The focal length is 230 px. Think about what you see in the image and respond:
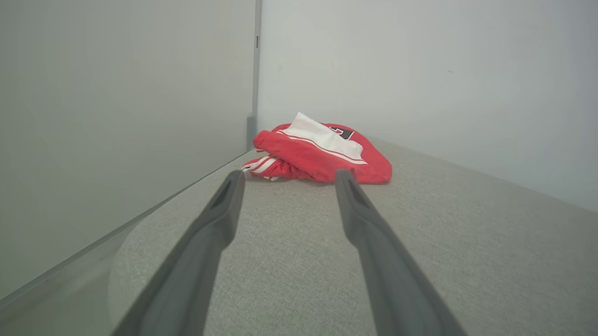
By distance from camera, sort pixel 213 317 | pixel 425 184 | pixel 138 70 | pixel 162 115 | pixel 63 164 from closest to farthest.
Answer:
pixel 213 317 → pixel 425 184 → pixel 63 164 → pixel 138 70 → pixel 162 115

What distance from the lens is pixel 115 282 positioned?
0.244 m

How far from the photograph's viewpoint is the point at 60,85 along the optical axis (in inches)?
15.04

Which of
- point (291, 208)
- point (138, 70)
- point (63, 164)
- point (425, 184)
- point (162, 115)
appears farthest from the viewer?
point (162, 115)

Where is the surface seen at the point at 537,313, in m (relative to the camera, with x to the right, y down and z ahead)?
(0.231, 0.147, 0.199)

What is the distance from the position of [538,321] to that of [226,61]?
2.701 ft

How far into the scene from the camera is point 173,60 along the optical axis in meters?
0.561

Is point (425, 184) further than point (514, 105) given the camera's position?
No

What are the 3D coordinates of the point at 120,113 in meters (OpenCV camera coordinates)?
(-0.388, -0.106, 0.493)

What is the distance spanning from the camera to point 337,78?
0.715 m

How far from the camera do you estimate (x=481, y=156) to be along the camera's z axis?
0.586 meters

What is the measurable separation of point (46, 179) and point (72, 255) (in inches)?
7.75

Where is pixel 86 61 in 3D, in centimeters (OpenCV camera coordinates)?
(-39.2, -18.7, 40.7)

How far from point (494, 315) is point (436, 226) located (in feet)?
0.347

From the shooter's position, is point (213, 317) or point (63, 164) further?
point (63, 164)

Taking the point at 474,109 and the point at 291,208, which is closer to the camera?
the point at 291,208

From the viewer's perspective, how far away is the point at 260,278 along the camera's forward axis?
0.747ft

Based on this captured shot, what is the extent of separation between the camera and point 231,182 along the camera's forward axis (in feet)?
0.307

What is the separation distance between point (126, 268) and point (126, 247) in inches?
1.33

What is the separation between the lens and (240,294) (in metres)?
0.217

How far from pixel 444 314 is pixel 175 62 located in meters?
0.680

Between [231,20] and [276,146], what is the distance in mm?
546

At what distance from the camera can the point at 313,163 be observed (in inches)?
13.10
